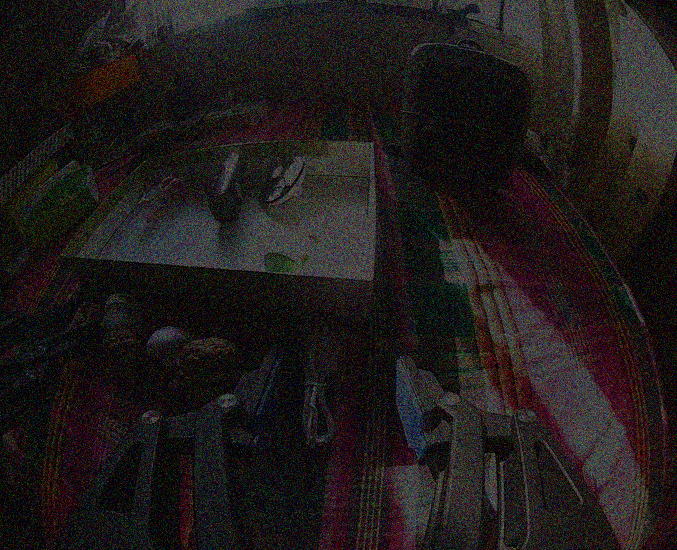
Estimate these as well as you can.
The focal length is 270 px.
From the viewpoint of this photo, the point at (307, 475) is 3.5 inches away.
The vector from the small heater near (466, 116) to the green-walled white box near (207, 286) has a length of 9.1 inches.
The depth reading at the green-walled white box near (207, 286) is 5.0 inches.
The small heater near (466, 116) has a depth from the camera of 7.1 inches.
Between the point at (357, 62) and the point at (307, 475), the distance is 22.9 inches.
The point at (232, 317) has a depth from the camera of 5.5 inches.
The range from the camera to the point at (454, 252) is 6.8 inches.
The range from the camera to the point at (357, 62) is 15.6 inches.
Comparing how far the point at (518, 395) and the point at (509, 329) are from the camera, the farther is the point at (509, 329).
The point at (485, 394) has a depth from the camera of 4.3 inches.
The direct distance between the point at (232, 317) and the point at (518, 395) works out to 6.4 inches.
